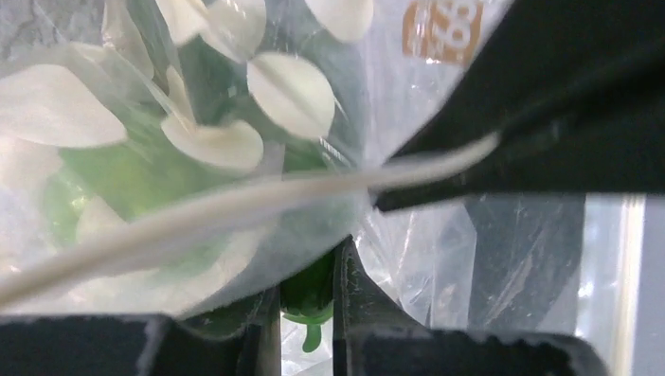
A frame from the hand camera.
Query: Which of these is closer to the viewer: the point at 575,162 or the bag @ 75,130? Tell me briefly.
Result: Pretty sure it's the point at 575,162.
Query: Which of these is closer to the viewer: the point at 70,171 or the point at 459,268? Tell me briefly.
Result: Pretty sure it's the point at 70,171.
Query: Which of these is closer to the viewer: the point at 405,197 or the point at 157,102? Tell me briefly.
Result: Pretty sure it's the point at 405,197.
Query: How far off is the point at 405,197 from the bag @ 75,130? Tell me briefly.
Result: Close to 6.1 inches.
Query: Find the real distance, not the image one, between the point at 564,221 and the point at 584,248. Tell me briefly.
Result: It comes to 1.4 inches.
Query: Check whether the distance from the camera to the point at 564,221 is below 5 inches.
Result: No.
